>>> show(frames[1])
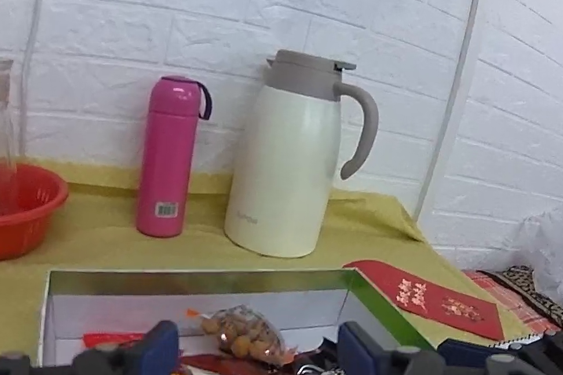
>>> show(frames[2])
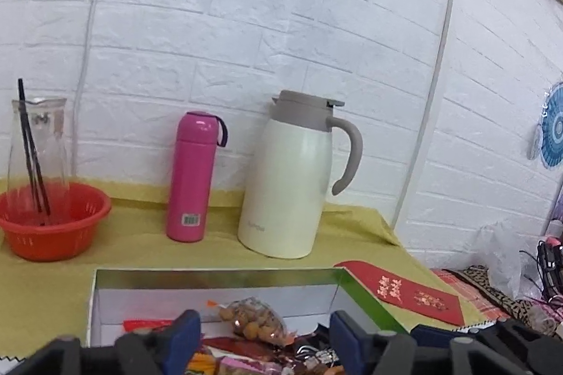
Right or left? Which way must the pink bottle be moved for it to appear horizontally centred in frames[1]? Right.
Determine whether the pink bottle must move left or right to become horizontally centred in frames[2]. Right.
